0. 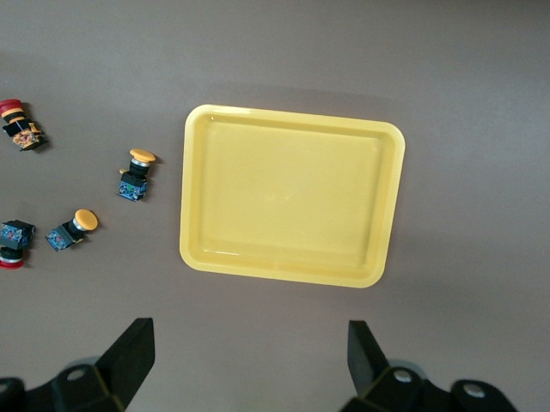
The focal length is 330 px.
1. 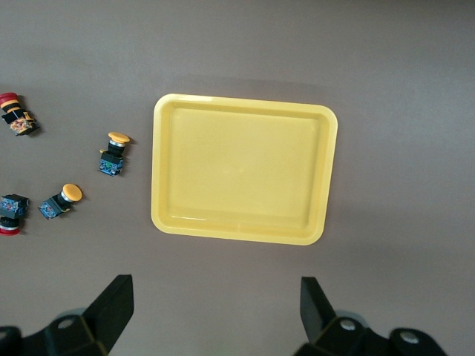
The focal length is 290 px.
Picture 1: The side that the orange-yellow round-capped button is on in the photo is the left.
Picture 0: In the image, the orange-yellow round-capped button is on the left.
